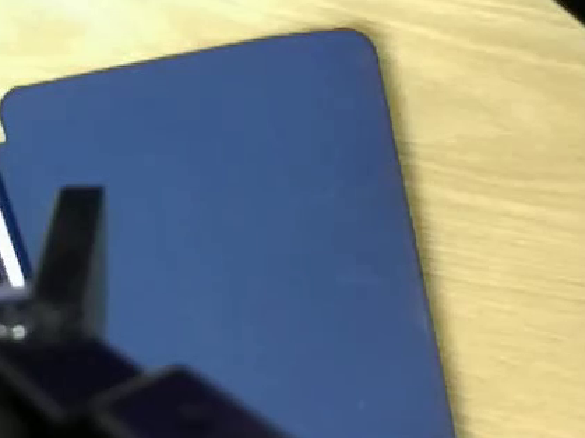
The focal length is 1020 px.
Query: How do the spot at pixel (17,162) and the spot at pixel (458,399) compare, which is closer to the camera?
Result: the spot at pixel (17,162)
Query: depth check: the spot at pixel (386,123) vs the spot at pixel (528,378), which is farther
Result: the spot at pixel (528,378)
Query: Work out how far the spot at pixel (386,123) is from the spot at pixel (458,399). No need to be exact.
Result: approx. 7 inches
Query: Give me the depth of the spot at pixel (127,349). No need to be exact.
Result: approx. 22 inches
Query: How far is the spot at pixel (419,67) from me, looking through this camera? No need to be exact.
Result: approx. 19 inches
